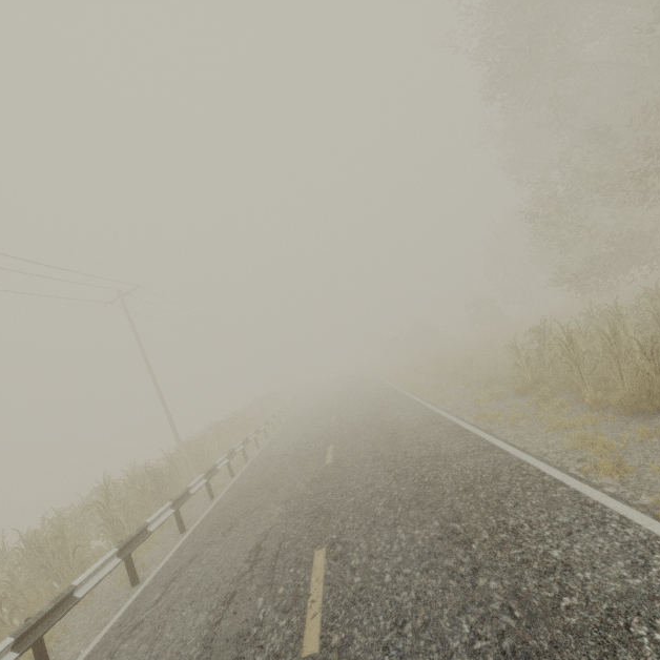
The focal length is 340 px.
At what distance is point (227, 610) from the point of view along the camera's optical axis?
4.37 m

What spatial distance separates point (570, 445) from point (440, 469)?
2252 millimetres

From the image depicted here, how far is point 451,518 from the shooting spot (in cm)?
458

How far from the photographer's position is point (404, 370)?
2662 centimetres

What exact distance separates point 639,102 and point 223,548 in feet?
78.0

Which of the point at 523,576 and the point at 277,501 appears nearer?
the point at 523,576

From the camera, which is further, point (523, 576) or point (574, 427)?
point (574, 427)

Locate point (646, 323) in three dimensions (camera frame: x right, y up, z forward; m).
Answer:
(9.78, 0.20, 10.37)

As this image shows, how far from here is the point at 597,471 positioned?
4.72 metres

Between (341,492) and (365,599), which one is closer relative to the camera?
(365,599)

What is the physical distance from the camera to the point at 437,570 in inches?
146

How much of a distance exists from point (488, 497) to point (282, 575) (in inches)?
122

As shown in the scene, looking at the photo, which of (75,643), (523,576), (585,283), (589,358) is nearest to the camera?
(523,576)

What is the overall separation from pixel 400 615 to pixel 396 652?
38 centimetres

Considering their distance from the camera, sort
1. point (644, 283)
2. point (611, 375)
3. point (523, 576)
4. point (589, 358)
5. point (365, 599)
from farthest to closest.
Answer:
1. point (644, 283)
2. point (589, 358)
3. point (611, 375)
4. point (365, 599)
5. point (523, 576)

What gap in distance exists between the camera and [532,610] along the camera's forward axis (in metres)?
2.87

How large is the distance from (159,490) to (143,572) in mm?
4434

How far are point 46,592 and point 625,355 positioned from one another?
13870 millimetres

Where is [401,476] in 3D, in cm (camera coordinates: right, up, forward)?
(140, -285, 650)

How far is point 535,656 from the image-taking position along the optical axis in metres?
2.49
